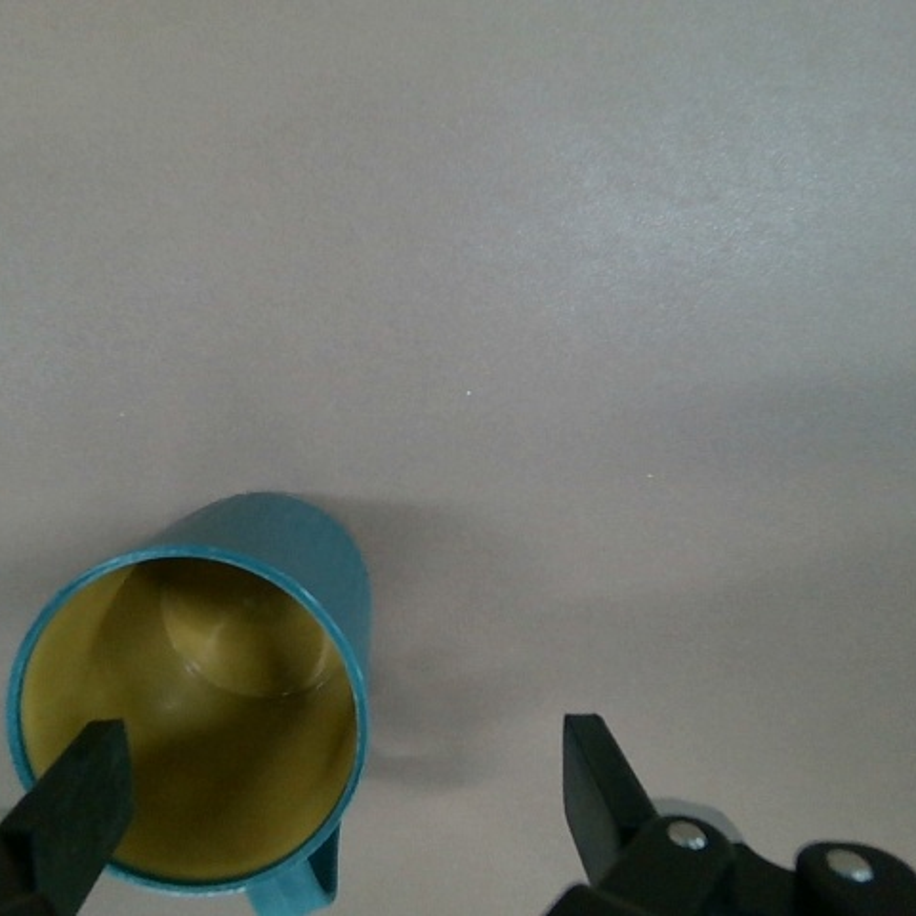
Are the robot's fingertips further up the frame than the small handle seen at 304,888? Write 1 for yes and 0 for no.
1
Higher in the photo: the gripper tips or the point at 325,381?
the point at 325,381
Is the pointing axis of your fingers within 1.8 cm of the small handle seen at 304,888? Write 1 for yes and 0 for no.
0
